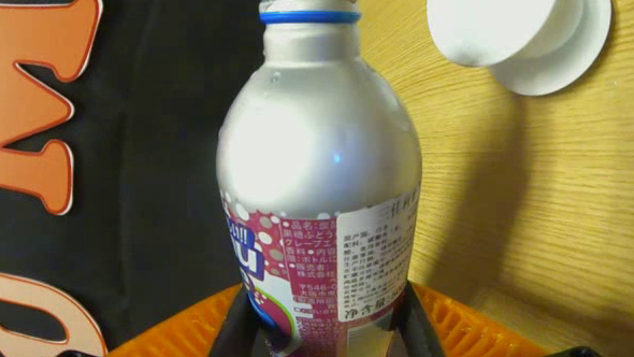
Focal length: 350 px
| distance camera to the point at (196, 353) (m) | 0.088 |
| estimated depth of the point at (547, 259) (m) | 0.123 |
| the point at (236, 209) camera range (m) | 0.090 |
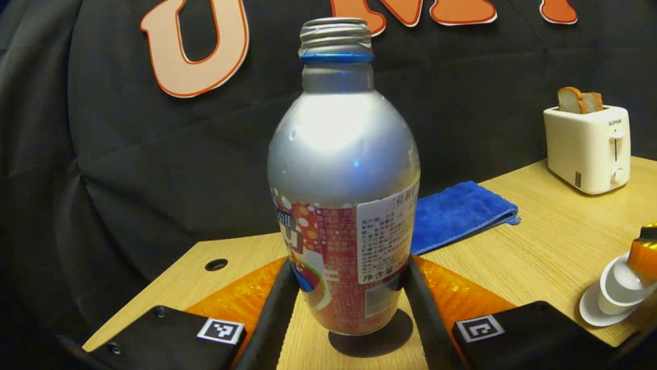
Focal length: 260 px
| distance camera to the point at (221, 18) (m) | 0.263 |
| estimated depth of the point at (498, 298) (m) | 0.081 |
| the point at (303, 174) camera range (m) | 0.080 |
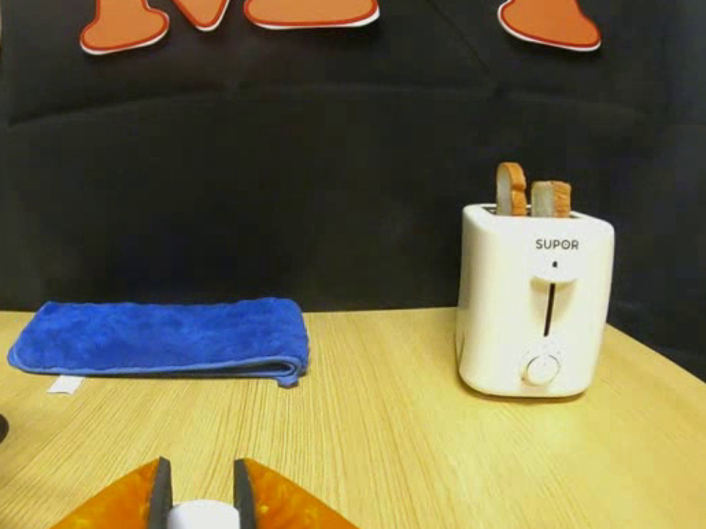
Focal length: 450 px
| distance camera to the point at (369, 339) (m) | 0.472 |
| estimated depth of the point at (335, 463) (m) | 0.254 |
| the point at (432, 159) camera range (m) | 0.485 |
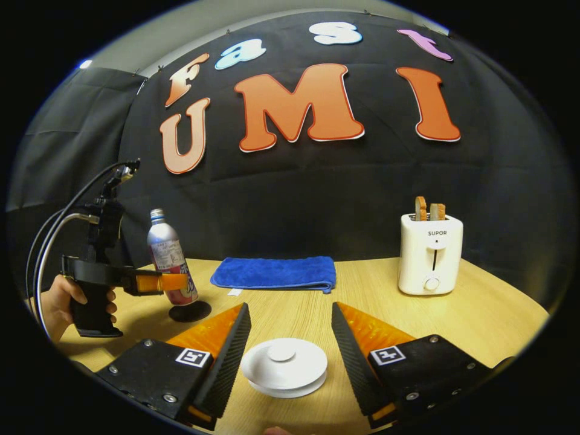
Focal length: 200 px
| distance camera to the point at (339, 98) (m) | 0.419 |
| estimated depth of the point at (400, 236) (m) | 0.473 |
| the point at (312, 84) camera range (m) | 0.428 |
